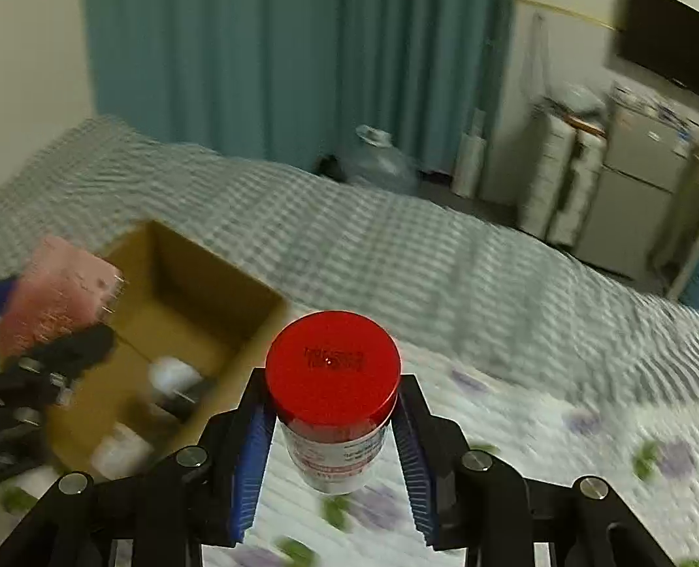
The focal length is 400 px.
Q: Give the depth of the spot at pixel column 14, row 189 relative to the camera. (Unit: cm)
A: 62.3 centimetres
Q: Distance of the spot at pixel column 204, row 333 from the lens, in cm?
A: 41.2 centimetres
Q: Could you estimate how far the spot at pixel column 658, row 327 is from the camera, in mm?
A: 465 millimetres
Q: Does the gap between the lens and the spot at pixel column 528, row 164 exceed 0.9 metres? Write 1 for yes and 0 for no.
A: 1
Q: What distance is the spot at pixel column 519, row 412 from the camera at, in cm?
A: 36.8 centimetres
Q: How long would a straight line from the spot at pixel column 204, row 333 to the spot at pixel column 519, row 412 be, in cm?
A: 34.0 centimetres
